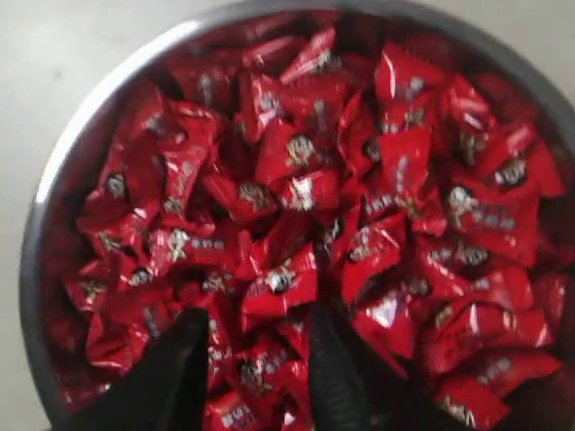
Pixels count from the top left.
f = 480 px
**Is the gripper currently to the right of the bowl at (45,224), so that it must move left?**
Yes.

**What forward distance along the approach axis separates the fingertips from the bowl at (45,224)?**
10 cm.

